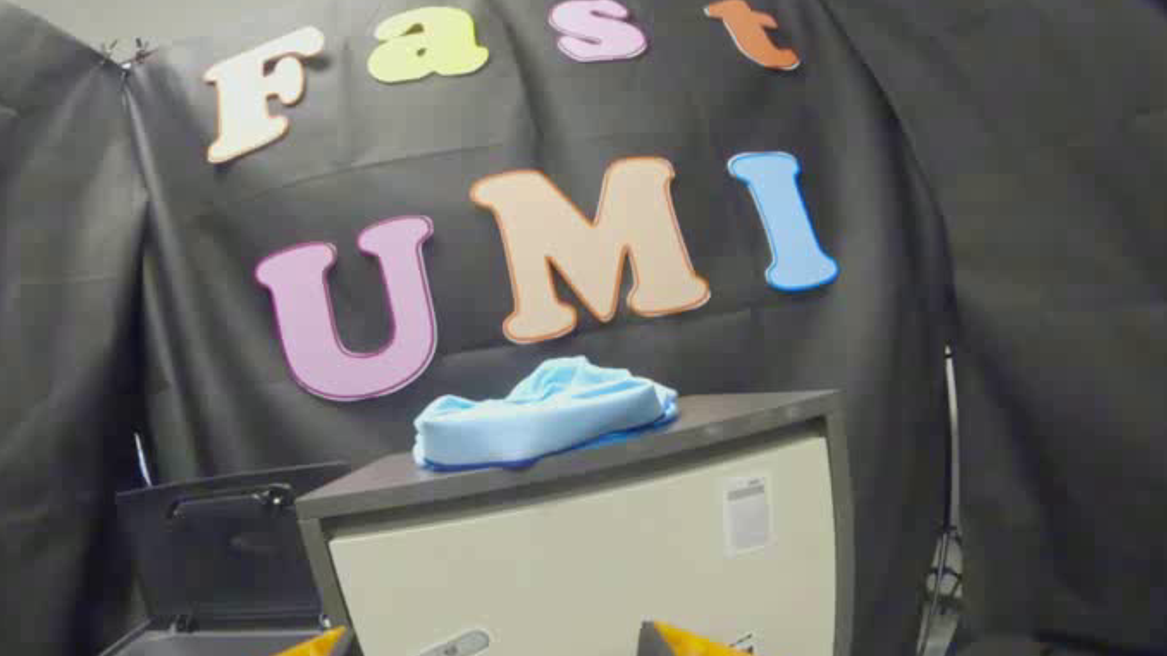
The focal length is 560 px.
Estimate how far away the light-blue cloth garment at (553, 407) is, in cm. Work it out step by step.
Physical size ≈ 16.0 cm
Edge pixels: (415, 447), (650, 380)
Apparent size = √((650 - 415)² + (447 - 380)²) = 244 px
Distance = focal length × physical size / apparent size = 560 × 16.0 / 244 = 36.7 cm
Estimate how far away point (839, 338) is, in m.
0.835
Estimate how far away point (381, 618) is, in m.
0.332
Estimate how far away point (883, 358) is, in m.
0.835
